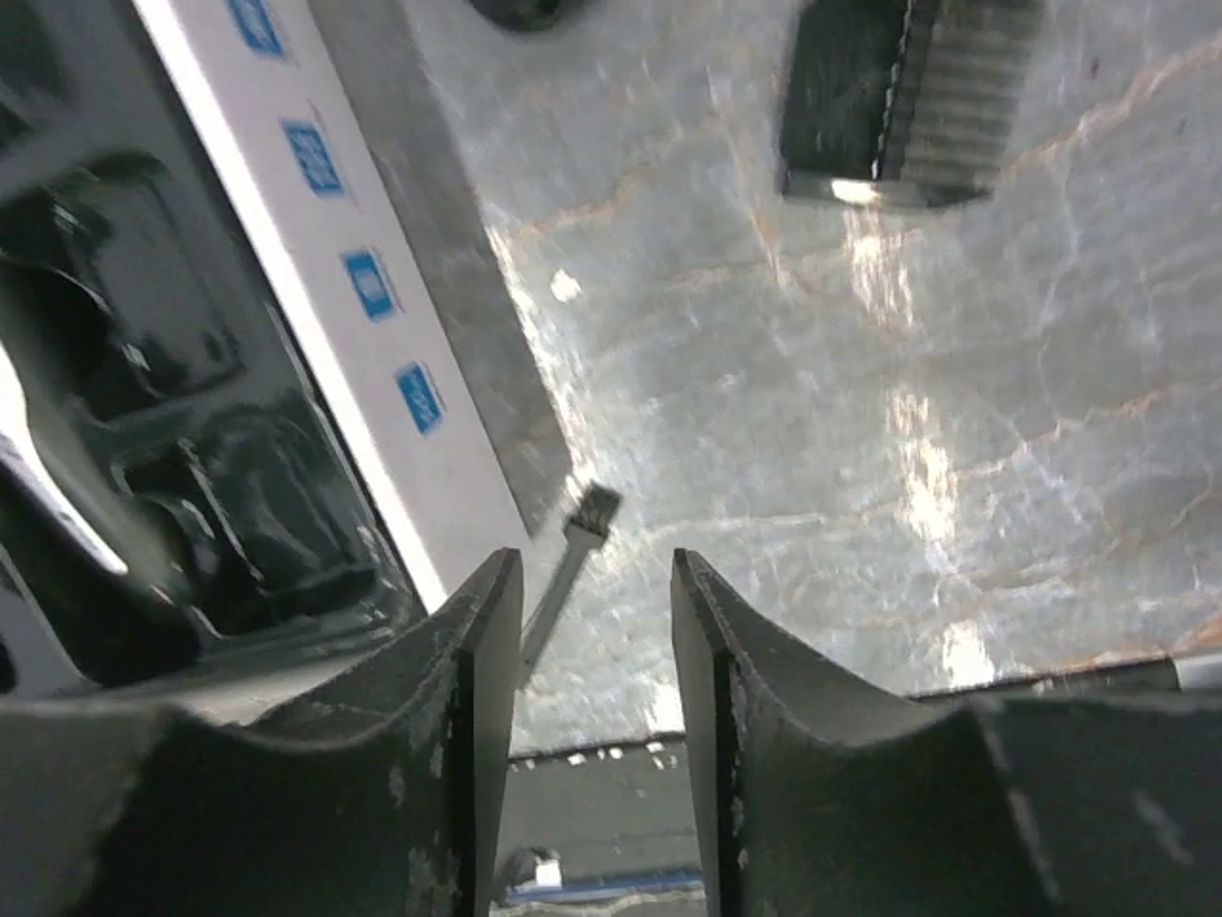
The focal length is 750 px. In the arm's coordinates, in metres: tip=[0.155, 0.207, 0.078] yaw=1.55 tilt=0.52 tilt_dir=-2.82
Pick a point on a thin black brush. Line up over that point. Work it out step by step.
Thin black brush: pixel (573, 554)
Where the gripper would land: (646, 443)
Offset right in the picture ≈ -0.022 m
Offset up in the picture ≈ -0.038 m
Picture right, in the arm's axes = (cos(yaw), sin(yaw)) = (cos(1.55), sin(1.55)) = (0.021, 1.000)
Picture up, in the arm's axes = (-sin(yaw), cos(yaw)) = (-1.000, 0.021)
Move = offset right * picture right + offset up * picture up = -0.022 * (0.021, 1.000) + (-0.038) * (-1.000, 0.021) = (0.038, -0.023) m
Target = tip + move = (0.155, 0.207) + (0.038, -0.023) = (0.193, 0.184) m
Length of the move = sqrt(0.038^2 + (-0.023)^2) = 0.044 m
Lined up before moving (within 0.02 m)? 0.044 >= 0.02, so no
